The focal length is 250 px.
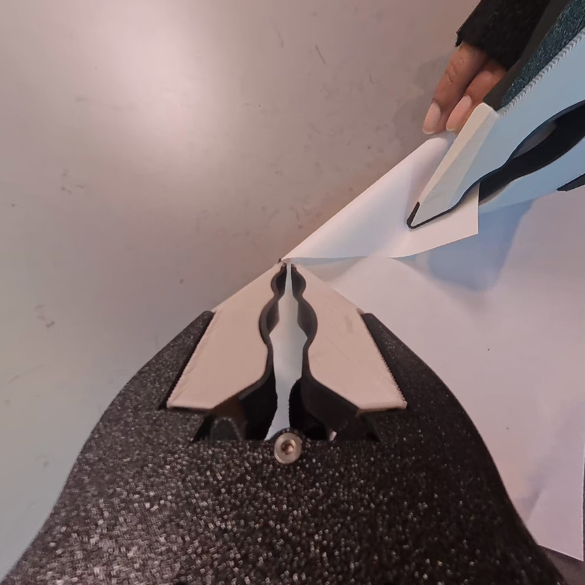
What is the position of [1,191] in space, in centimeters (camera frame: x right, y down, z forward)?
(-18.8, -6.6, 15.9)

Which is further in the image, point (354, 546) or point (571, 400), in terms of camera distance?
point (571, 400)

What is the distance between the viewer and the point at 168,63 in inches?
6.43

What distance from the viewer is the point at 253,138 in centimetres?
16.4

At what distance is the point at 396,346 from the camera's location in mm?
82

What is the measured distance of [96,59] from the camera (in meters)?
0.162

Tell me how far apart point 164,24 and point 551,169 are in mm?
245

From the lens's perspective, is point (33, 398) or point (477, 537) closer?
point (477, 537)

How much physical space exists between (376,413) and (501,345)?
154 millimetres

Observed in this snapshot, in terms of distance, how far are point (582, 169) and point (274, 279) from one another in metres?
0.154

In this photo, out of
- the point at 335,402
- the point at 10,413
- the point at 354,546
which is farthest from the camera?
the point at 10,413

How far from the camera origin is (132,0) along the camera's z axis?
16.4 cm

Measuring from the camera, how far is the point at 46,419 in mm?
156

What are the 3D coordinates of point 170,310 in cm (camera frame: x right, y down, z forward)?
(-7.9, 1.2, 16.0)

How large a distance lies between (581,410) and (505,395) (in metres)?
0.051

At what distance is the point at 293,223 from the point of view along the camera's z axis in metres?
0.163

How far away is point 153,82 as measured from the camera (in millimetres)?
163

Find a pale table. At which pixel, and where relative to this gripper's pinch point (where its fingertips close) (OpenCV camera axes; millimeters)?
[158,126], offset (-89, -95, 10)
